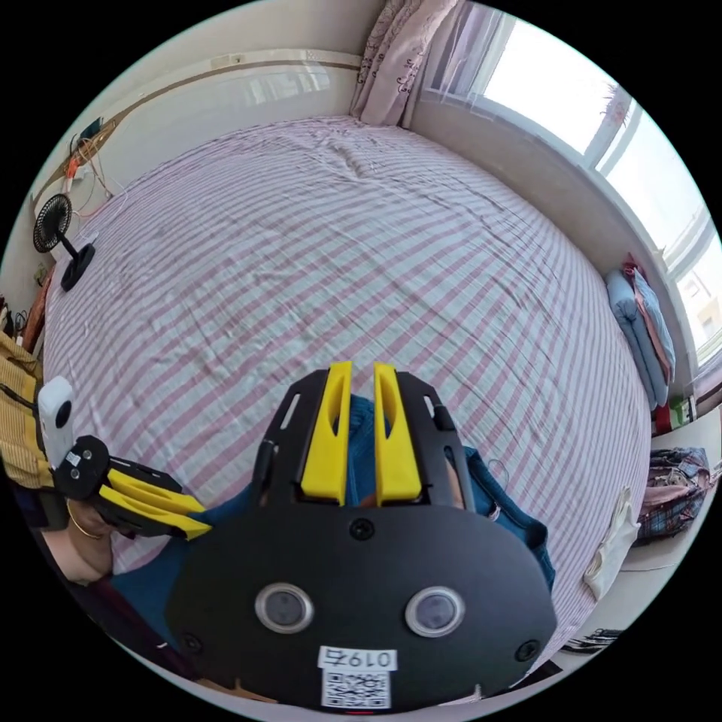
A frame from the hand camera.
Question: What's the distance from my viewpoint to pixel (296, 374)? Use a full sentence.
Answer: The range from the camera to pixel (296, 374) is 13.8 inches.

Question: How far back from the lens is pixel (301, 337)? Use a full sentence.
Answer: Pixel (301, 337) lies at roughly 14.7 inches from the camera.

Question: How much distance separates the camera from pixel (394, 259)? Use a full sentence.
Answer: The distance from the camera to pixel (394, 259) is 18.6 inches.

Question: How far back from the lens is pixel (239, 225)? Use a full sentence.
Answer: Pixel (239, 225) appears at a camera distance of 17.5 inches.

Question: Compute the depth of pixel (208, 262) in camera coordinates. Use a full sentence.
Answer: Pixel (208, 262) lies at roughly 15.4 inches from the camera.

Question: From the camera, how far is pixel (512, 435)? Use a full sentence.
Answer: Pixel (512, 435) lies at roughly 13.8 inches from the camera.

